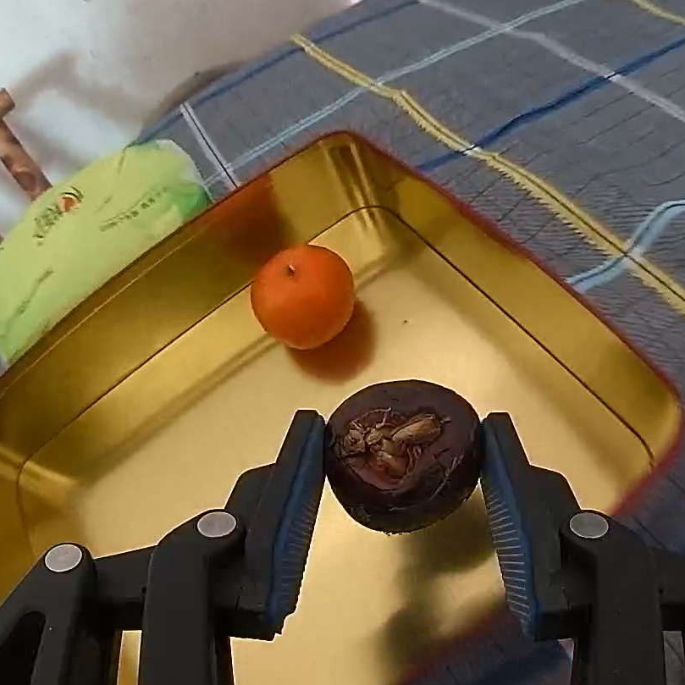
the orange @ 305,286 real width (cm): 3.9
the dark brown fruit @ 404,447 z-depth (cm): 10.0
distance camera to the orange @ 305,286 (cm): 18.5
